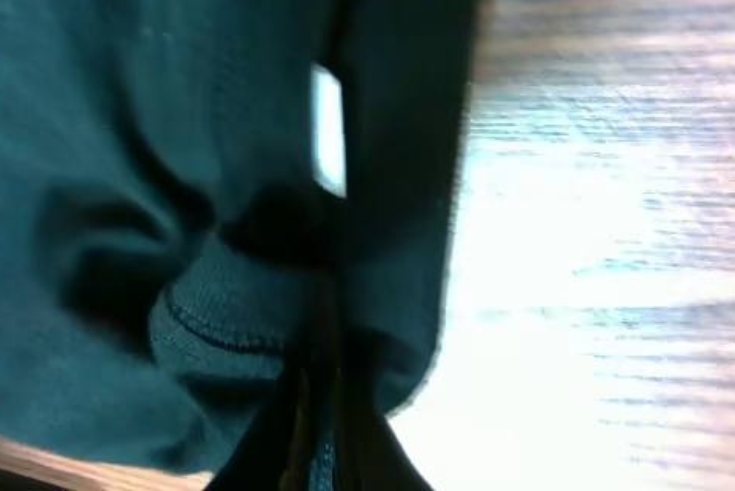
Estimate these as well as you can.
Suppose you drive the end effector forward by 10 centimetres. Would you still come up short of the black T-shirt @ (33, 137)? Format: JSON
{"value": false}
Looking at the image, is the black T-shirt situated on the gripper's left or right? Format: JSON
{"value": "left"}
Please check if the fingers are aligned to the white label within 2 centimetres. Format: JSON
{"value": false}
how far ahead of the gripper tips is the white label along its axis
Answer in centimetres. Format: JSON
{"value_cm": 4.8}
